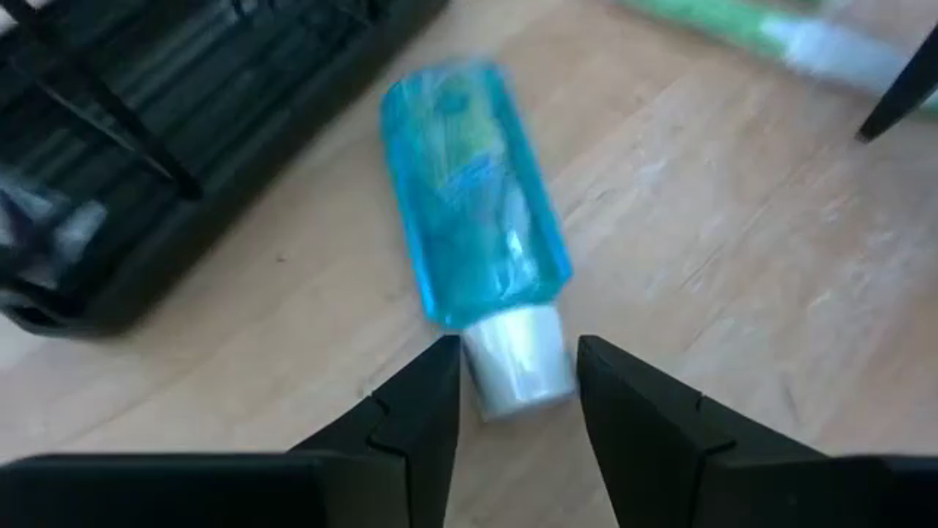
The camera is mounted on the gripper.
How far apart are the fingertips and the cap?
0.5cm
